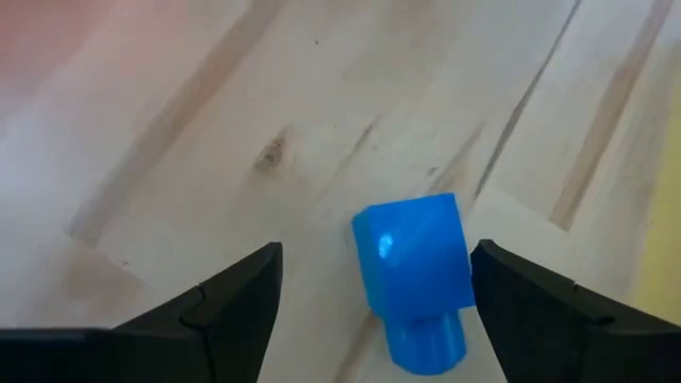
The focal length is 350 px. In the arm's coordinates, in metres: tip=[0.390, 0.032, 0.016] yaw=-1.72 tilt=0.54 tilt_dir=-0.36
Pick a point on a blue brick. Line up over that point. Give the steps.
Blue brick: at (414, 278)
Where the gripper would land: (375, 254)
Offset right in the image ≈ 0.013 m
Offset up in the image ≈ -0.007 m
Image right, in the arm's axes = (cos(yaw), sin(yaw)) = (cos(-1.72), sin(-1.72)) = (-0.149, -0.989)
Image up, in the arm's axes = (-sin(yaw), cos(yaw)) = (0.989, -0.149)
Move = offset right × image right + offset up × image up = 0.013 × (-0.149, -0.989) + (-0.007) × (0.989, -0.149) = (-0.009, -0.012) m
New position = tip + move = (0.390, 0.032) + (-0.009, -0.012) = (0.381, 0.020) m
Distance to move = √((-0.009)² + (-0.012)²) = 0.015 m
Lined up before moving (within 0.02 m)? 0.015 < 0.02, so yes
